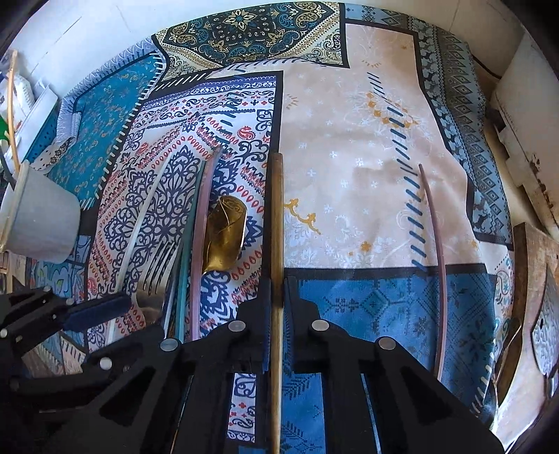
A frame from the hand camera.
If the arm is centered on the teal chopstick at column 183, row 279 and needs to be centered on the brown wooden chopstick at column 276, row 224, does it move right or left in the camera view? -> right
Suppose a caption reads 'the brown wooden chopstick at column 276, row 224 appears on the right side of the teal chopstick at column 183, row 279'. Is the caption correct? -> yes
